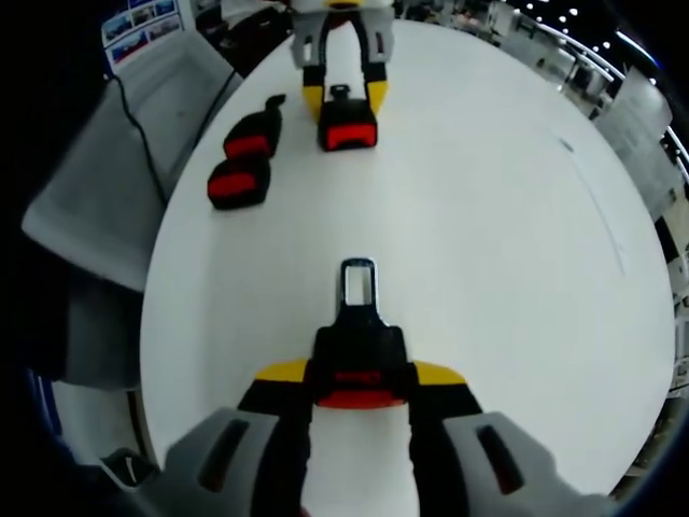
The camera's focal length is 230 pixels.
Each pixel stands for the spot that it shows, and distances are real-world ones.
Measured point to point, the spot at (x=411, y=82) and the spot at (x=271, y=133) are 10.5 inches apart.
Between the spot at (x=392, y=252) and the spot at (x=293, y=182), the one that lies farther from the camera is the spot at (x=293, y=182).
From the camera's viewpoint, the closer of the spot at (x=411, y=82) and the spot at (x=271, y=133) is the spot at (x=271, y=133).
